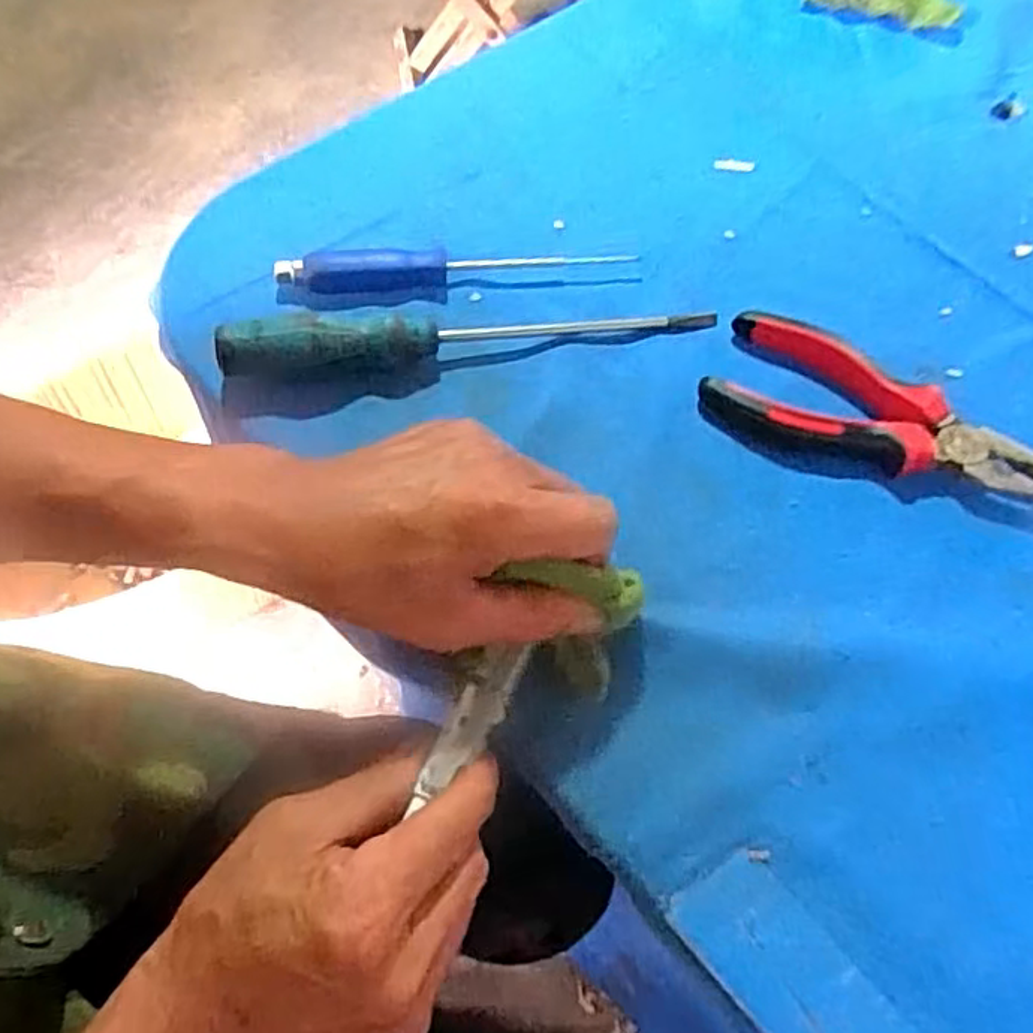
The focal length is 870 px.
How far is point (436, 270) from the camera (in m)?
0.46
